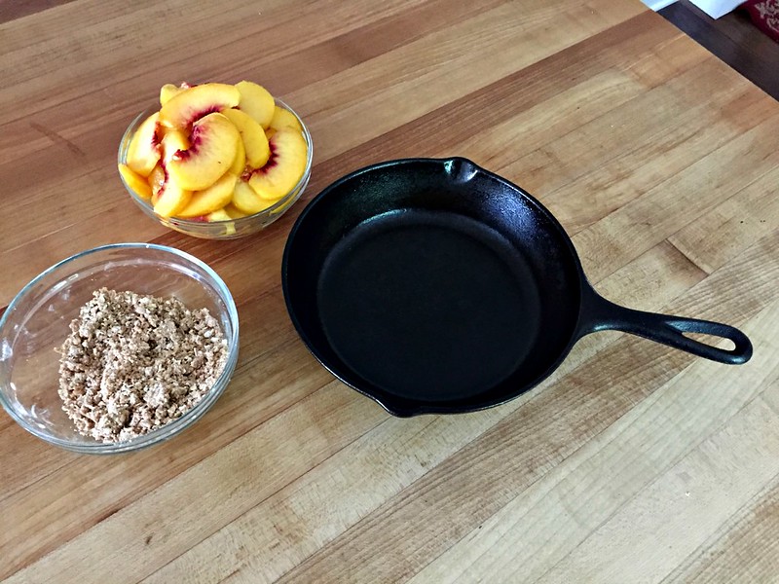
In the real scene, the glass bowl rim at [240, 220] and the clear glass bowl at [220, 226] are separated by 0.6 inches, point to point.
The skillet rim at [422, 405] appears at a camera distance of 29.9 inches.
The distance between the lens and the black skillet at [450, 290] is 32.8 inches.
